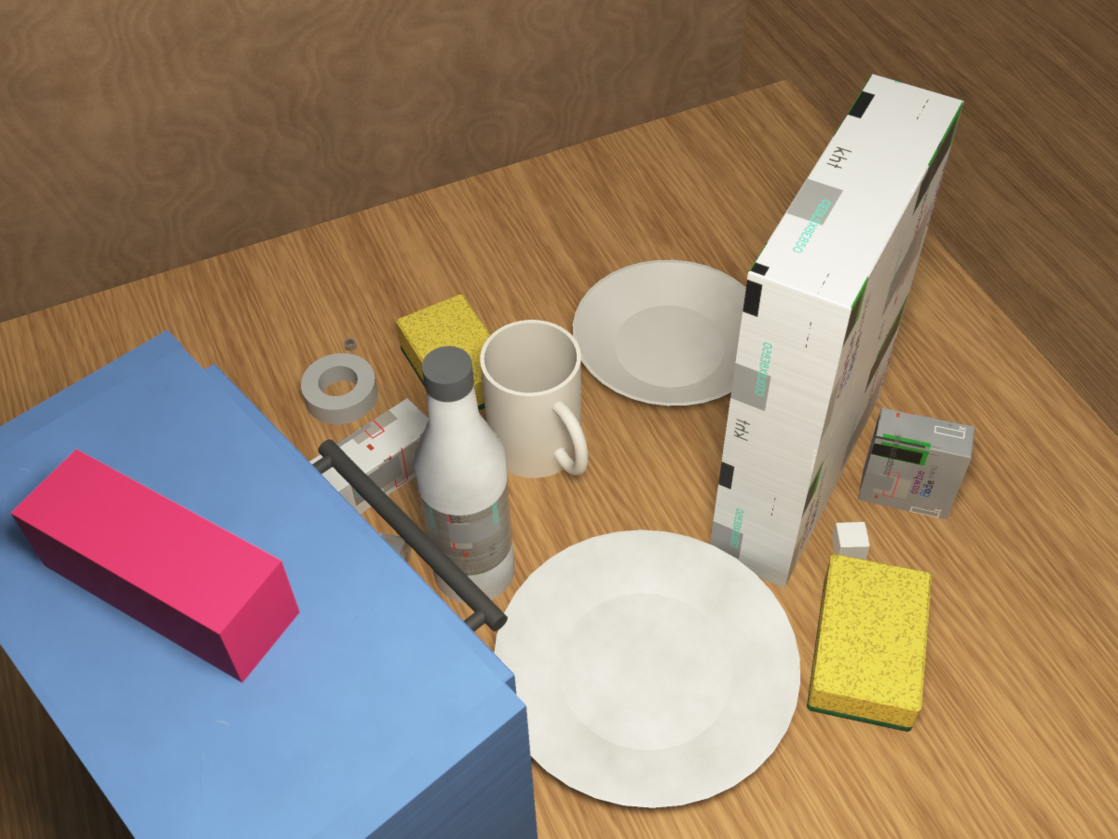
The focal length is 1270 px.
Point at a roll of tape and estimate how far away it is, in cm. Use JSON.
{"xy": [345, 403], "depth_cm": 101.2}
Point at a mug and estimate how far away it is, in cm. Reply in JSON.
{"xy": [535, 415], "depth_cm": 92.6}
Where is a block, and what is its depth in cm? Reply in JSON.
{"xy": [851, 540], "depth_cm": 92.2}
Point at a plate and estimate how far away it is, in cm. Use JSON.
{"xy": [650, 667], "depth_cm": 88.0}
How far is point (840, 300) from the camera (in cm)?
69.2
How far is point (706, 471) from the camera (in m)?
0.988
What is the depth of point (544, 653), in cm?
88.4
